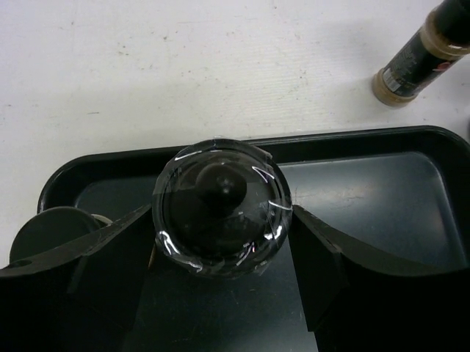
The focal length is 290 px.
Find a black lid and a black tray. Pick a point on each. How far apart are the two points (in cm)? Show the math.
Black lid: pixel (222, 205), depth: about 9.4 cm
Black tray: pixel (391, 187), depth: about 24.1 cm
Gap in the image plane: about 13.9 cm
Depth gap = 24.1 - 9.4 = 14.7 cm
Total distance = sqrt(gap in the image plane^2 + depth gap^2) = sqrt(13.9^2 + 14.7^2) = 20.2 cm
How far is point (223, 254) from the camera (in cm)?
11.7
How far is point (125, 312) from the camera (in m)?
0.11
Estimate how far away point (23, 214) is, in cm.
22.9
